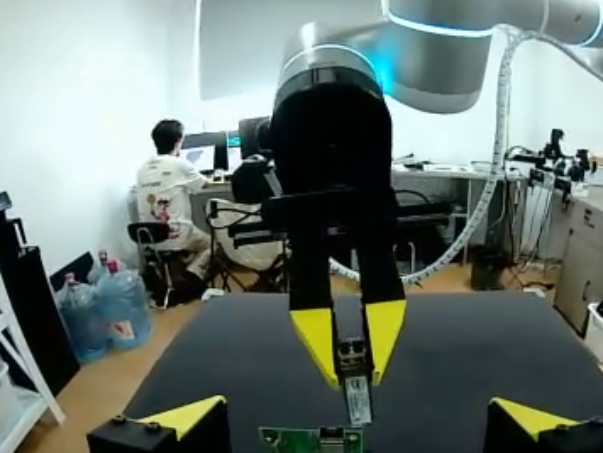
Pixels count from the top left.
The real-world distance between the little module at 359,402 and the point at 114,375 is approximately 186 centimeters.
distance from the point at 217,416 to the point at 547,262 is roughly 307 centimeters
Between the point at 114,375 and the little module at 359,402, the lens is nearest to the little module at 359,402.
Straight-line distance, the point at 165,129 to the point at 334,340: 230 centimeters.
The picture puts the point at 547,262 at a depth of 239 centimeters.
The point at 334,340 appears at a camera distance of 17 centimeters.
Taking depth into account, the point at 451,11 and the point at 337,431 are 32 centimeters apart.
